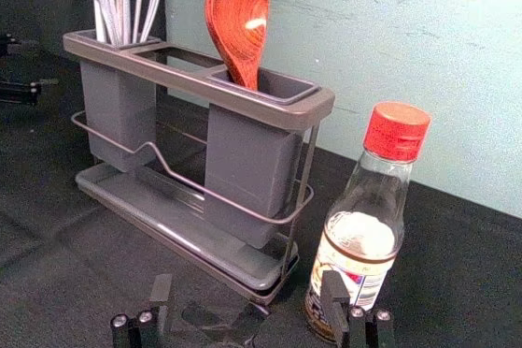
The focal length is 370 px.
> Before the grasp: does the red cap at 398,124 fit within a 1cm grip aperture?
no
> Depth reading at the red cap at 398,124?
18.6cm
